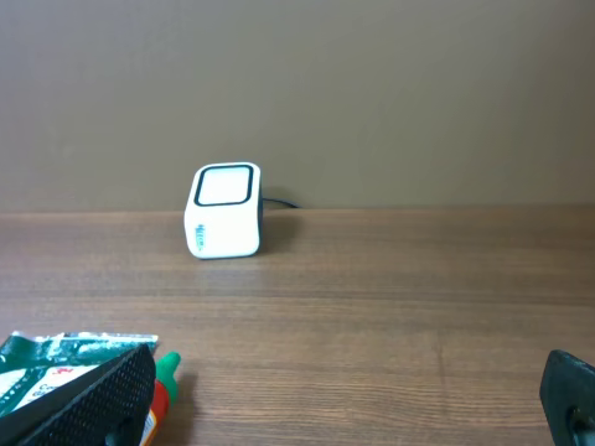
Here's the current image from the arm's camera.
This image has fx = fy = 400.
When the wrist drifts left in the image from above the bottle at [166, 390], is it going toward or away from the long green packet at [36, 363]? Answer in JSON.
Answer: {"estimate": "toward"}
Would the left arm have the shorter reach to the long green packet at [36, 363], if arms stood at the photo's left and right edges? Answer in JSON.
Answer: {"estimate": "yes"}
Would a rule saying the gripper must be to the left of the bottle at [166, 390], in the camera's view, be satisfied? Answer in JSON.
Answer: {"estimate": "no"}
